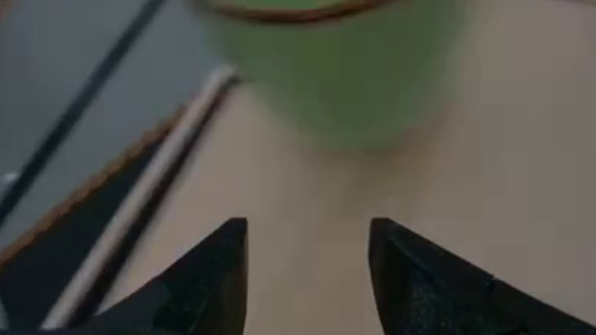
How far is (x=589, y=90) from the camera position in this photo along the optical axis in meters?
0.193

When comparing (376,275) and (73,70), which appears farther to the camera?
(73,70)

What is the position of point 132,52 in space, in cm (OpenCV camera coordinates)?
(-54.4, -37.6, 152.8)

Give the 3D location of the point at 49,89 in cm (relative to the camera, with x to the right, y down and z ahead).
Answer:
(-82.2, -25.8, 152.7)

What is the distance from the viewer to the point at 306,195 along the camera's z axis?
0.199m

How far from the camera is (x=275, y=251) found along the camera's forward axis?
0.630 ft

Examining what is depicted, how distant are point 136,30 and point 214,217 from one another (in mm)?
1524

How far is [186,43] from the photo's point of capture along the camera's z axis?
1.492 meters

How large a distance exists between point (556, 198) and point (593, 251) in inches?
0.84

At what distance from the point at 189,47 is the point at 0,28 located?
2.703 feet

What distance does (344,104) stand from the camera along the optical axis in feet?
0.491

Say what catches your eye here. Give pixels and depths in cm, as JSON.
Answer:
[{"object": "green mug", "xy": [331, 11], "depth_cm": 11.3}]

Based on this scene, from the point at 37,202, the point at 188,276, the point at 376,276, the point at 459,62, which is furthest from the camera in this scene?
the point at 37,202

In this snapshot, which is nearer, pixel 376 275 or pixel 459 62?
pixel 376 275

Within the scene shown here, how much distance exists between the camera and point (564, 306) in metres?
0.164

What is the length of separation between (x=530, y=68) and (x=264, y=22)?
13.5 centimetres

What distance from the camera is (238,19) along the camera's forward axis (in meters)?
0.118

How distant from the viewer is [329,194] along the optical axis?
197mm
